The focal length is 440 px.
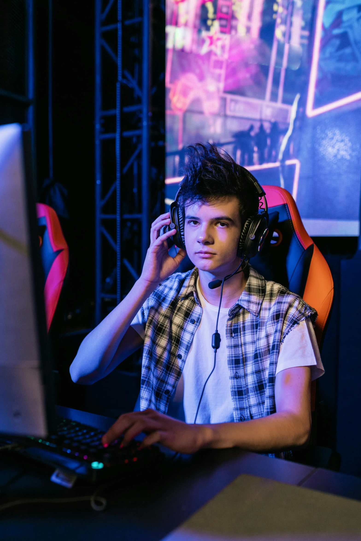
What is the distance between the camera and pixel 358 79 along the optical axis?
218 cm

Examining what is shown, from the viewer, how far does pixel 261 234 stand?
1139 mm

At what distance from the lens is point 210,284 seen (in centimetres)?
119

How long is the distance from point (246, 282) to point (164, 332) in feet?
0.91

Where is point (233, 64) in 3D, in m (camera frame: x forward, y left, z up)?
(2.63, -0.32, 1.24)

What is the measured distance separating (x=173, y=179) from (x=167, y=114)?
1.45 ft

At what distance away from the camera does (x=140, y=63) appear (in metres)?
3.40

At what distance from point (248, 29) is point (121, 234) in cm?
157

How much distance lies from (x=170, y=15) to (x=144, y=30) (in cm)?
21

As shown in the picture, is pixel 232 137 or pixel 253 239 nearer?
pixel 253 239

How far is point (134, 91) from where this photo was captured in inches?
137

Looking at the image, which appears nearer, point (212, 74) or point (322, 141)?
point (322, 141)

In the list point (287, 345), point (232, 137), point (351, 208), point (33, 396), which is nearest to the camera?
point (33, 396)

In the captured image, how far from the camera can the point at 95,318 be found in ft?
11.3

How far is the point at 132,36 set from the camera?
336 cm

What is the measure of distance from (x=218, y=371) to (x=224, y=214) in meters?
0.42

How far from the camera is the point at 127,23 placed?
10.4 ft

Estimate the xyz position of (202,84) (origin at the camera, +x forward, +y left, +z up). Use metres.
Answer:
(2.78, -0.14, 1.19)

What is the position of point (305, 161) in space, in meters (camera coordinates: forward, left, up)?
(2.34, -0.67, 0.59)

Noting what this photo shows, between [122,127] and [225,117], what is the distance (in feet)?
2.83

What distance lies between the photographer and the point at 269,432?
0.82 m

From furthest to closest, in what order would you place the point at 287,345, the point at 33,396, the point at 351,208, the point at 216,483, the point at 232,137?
the point at 232,137 > the point at 351,208 > the point at 287,345 > the point at 216,483 > the point at 33,396

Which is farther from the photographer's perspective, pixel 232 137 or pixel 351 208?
pixel 232 137
